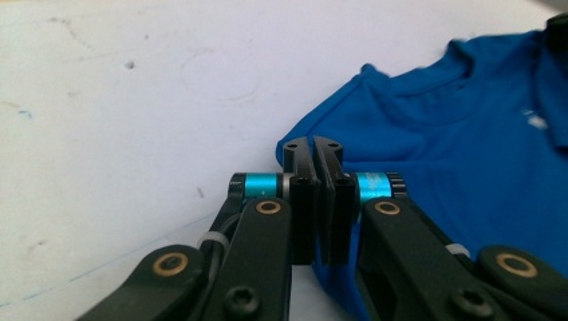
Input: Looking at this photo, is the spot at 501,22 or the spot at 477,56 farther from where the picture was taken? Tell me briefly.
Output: That would be the spot at 501,22.
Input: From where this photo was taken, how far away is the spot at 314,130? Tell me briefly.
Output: The spot at 314,130 sits about 16.9 cm away.
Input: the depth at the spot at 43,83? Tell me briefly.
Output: About 15.3 cm from the camera.
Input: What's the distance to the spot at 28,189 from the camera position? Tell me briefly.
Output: 11.6 cm or so.
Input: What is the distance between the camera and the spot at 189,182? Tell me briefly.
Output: Roughly 13.2 cm from the viewpoint.
